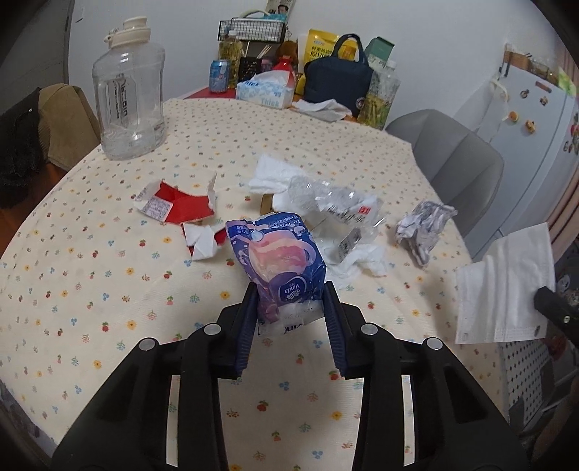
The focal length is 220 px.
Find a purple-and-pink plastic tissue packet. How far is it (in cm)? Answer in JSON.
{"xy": [286, 268], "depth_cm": 12.1}
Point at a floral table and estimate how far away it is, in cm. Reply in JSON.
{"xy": [108, 290], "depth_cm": 13.8}
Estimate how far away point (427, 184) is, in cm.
40.5
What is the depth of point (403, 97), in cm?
83.5
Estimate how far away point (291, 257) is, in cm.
12.6
